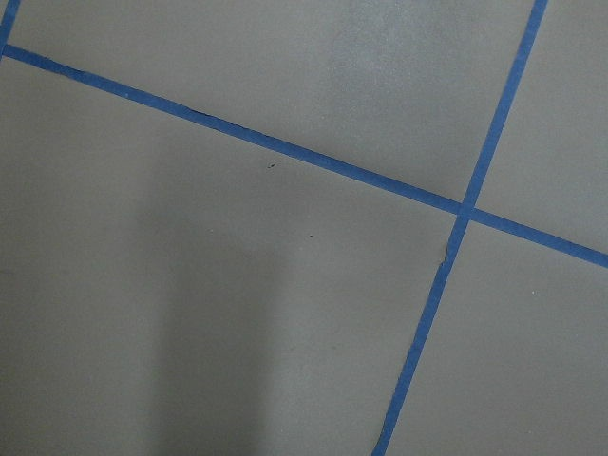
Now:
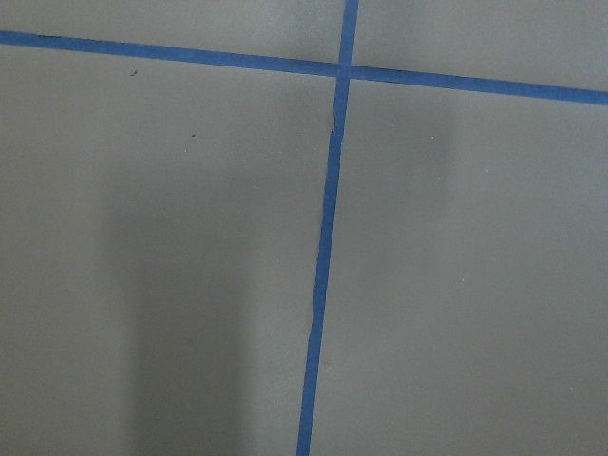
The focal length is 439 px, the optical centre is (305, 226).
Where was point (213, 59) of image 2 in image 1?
[347, 171]
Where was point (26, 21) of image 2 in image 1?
[183, 94]
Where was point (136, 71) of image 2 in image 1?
[273, 165]
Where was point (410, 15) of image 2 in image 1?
[540, 176]
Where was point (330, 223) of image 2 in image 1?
[417, 349]
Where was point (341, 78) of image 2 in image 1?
[461, 217]
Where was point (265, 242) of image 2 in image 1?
[352, 352]
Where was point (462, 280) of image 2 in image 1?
[529, 434]
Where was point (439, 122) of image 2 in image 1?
[543, 280]
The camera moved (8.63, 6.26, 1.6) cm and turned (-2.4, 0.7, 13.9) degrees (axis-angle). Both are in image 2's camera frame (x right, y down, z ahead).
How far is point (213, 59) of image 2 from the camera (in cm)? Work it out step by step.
Match in image 1: (347, 171)
Lens distortion: small
Corrected for the turn = (347, 171) rotated by (2.4, -0.7, -13.9) degrees = (325, 145)
Disparity in x = 325 - 213 = 112 px
Pixels from centre = 325 - 305 = 20 px
Depth = (focal length · move right - pixels from centre · move ahead) / disparity = (439 · 8.63 - 20 · 1.6) / 112 = (3788.57 - 32) / 112 = 3756.57 / 112 = 33.5 cm
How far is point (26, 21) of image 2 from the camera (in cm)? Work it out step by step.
Match in image 1: (183, 94)
Lens distortion: small
Corrected for the turn = (183, 94) rotated by (2.4, -0.7, -13.9) degrees = (145, 108)
Disparity in x = 145 - 26 = 119 px
Pixels from centre = 145 - 305 = -160 px
Depth = (focal length · move right - pixels from centre · move ahead) / disparity = (439 · 8.63 - (-160) · 1.6) / 119 = (3788.57 - (-256)) / 119 = 4044.57 / 119 = 34.0 cm
